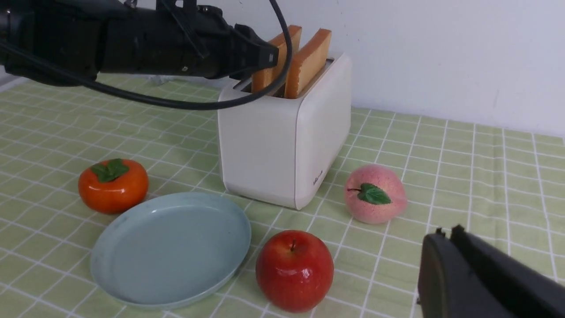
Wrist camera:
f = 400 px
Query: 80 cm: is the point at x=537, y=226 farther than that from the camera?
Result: No
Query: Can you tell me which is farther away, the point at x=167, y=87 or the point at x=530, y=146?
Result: The point at x=167, y=87
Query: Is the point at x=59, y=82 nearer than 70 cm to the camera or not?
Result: Yes
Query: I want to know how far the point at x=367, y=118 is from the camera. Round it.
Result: 77 cm
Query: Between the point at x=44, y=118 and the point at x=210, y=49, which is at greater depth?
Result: The point at x=44, y=118
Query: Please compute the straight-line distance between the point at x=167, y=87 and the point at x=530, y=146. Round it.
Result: 75 cm
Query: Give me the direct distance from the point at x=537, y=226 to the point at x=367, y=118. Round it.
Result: 35 cm
